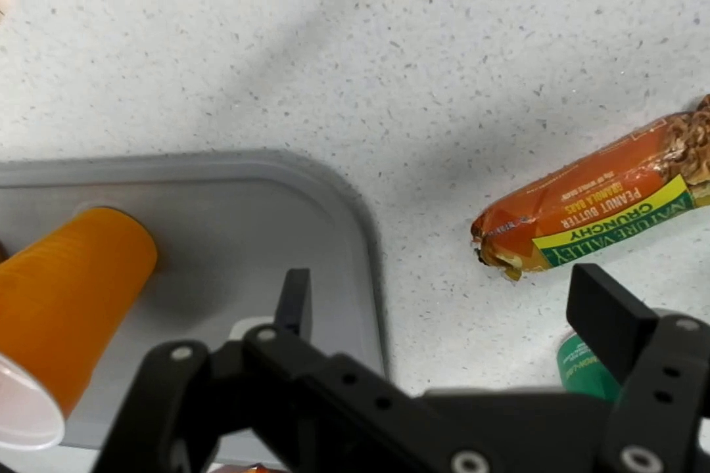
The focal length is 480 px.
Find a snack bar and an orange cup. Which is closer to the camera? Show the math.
Snack bar: pixel (602, 190), depth ≈ 21.3 cm
Orange cup: pixel (56, 288), depth ≈ 23.9 cm
Comparison: 21.3 < 23.9
Closer: snack bar
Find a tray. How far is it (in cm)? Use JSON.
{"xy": [292, 223], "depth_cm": 28.3}
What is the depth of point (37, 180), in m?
0.280
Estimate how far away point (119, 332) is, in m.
0.378
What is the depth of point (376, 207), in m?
0.270
